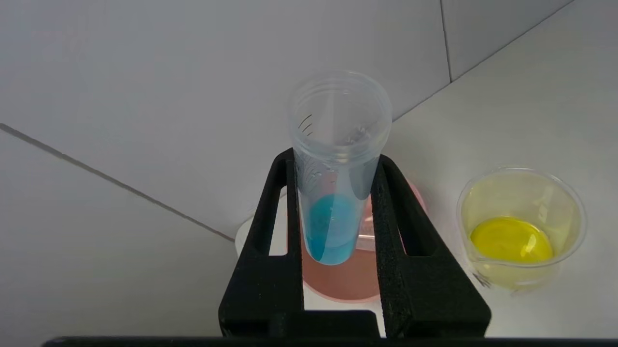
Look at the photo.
The surface at x=596, y=174 sits 30.9 centimeters from the camera.
The surface at x=109, y=205 sits 32.9 centimeters from the camera.
The surface at x=561, y=182 sits 31.8 centimeters from the camera.
The surface at x=315, y=53 sits 31.5 centimeters from the camera.
The surface at x=123, y=297 sits 44.7 centimeters from the camera.
